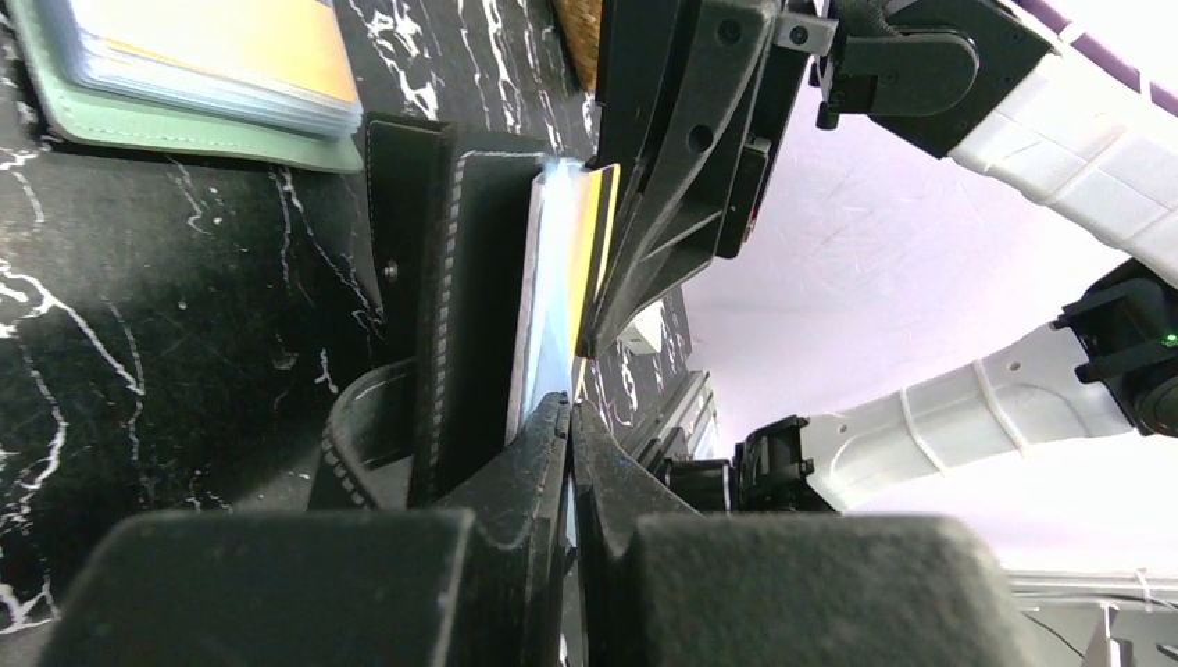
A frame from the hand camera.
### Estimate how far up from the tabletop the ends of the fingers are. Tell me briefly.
To bring its tips level with the tabletop, the hand must descend 101 mm.

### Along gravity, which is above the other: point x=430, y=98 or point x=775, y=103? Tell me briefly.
The one that's higher is point x=775, y=103.

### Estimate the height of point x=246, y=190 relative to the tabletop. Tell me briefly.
Measured up from the tabletop, point x=246, y=190 is at 0 mm.

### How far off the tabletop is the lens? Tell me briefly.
The camera is 163 mm above the tabletop.

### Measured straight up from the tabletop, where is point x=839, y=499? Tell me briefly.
Measured up from the tabletop, point x=839, y=499 is at 155 mm.

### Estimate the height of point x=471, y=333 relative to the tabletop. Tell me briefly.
Point x=471, y=333 is 98 mm above the tabletop.

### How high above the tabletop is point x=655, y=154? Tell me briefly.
Measured up from the tabletop, point x=655, y=154 is at 116 mm.

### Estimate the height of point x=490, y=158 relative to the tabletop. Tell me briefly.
Point x=490, y=158 is 108 mm above the tabletop.

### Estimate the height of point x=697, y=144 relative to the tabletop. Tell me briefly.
Measured up from the tabletop, point x=697, y=144 is at 131 mm.

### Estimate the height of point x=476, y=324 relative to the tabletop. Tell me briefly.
Point x=476, y=324 is 98 mm above the tabletop.

